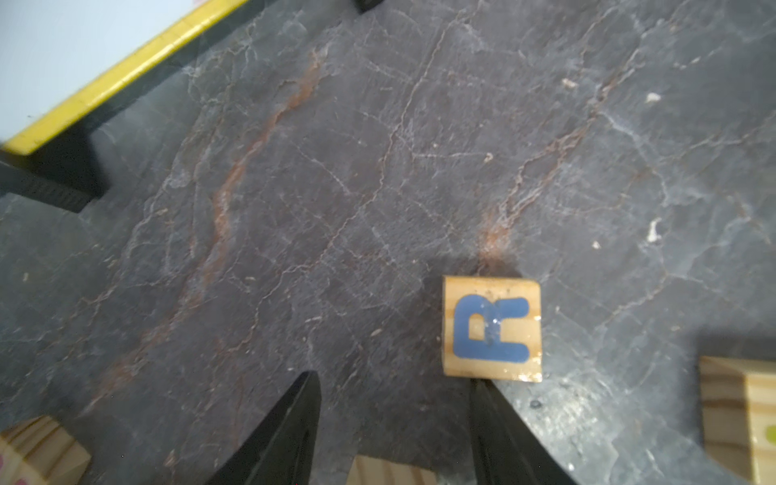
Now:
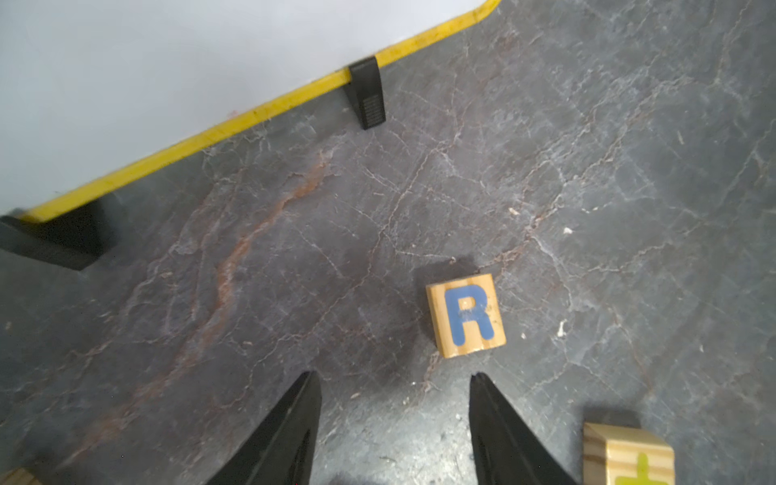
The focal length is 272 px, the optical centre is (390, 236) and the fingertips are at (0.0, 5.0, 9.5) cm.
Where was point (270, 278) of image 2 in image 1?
[268, 203]
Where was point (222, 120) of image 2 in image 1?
[190, 11]
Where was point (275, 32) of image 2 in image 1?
out of view
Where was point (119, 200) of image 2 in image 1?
[111, 140]
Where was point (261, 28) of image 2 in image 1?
out of view
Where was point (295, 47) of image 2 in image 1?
out of view
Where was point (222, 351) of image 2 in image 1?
[224, 289]
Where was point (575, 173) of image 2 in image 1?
[659, 17]
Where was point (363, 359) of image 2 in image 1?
[383, 288]
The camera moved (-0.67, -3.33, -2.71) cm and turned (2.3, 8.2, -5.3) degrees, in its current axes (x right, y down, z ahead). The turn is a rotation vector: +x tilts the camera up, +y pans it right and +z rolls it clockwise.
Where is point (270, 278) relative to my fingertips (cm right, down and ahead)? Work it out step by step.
In image 1: (268, 203)
Lens distortion: small
Corrected for the turn = (268, 203) rotated by (-2.3, -8.2, 5.3) degrees = (222, 198)
Shift in y = 198 - 278 = -80 px
Pixels from centre = 198 - 236 = -38 px
Depth = (focal length * move down - pixels from centre * move ahead) / shift = (272 * (-3.33) - (-38) * (-2.71)) / (-80) = (-905.76 - 102.98) / (-80) = -1008.74 / (-80) = 12.6 cm
Right of the camera ~ -5.6 cm
Down from the camera ~ 1.8 cm
Offset = (right, down, depth) - fingertips = (-5.6, 1.8, 12.6) - (0.0, 5.0, 9.5) = (-5.6, -3.2, 3.1) cm
Between the fingers? no
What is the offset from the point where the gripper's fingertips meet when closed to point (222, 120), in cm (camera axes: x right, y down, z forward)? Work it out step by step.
In image 1: (190, 11)
Lens distortion: small
Corrected for the turn = (190, 11) rotated by (-2.3, -8.2, 5.3) degrees = (156, -17)
Shift in y = -17 - 120 = -137 px
Pixels from centre = -17 - 236 = -253 px
Depth = (focal length * move down - pixels from centre * move ahead) / shift = (272 * (-3.33) - (-253) * (-2.71)) / (-137) = (-905.76 - 685.63) / (-137) = -1591.39 / (-137) = 11.6 cm
Right of the camera ~ -7.2 cm
Down from the camera ~ -4.6 cm
Offset = (right, down, depth) - fingertips = (-7.2, -4.6, 11.6) - (0.0, 5.0, 9.5) = (-7.2, -9.6, 2.1) cm
Between the fingers? no
